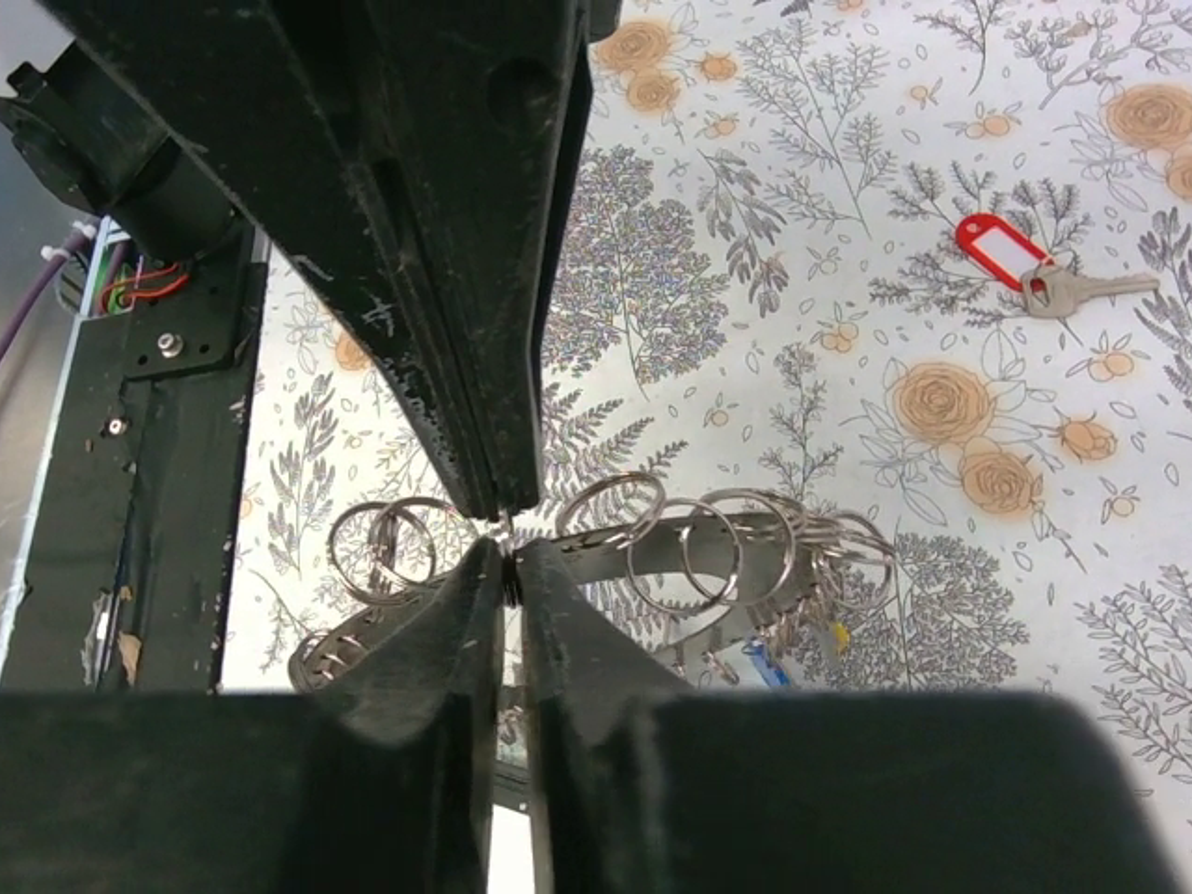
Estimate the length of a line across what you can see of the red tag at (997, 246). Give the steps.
Real size ≈ 3.6 cm
Opposite edges: (965, 220), (1027, 270)
Size in the image = √((1027 - 965)² + (270 - 220)²) = 80 px
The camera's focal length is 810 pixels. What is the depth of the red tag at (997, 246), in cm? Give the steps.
Depth = focal length · real size / size in the image = 810 · 3.6 / 80 = 36.5 cm
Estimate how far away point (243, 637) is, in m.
0.380
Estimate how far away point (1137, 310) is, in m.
0.341
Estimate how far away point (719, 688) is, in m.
0.319
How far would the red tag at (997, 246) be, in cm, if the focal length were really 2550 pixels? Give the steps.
Depth = focal length · real size / size in the image = 2550 · 3.6 / 80 = 114.8 cm
